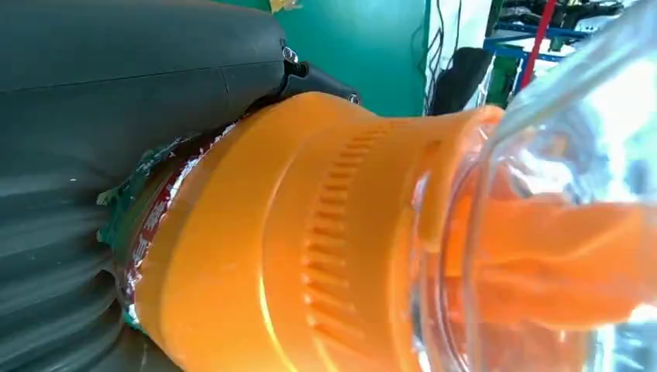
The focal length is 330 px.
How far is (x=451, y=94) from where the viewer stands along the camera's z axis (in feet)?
3.073
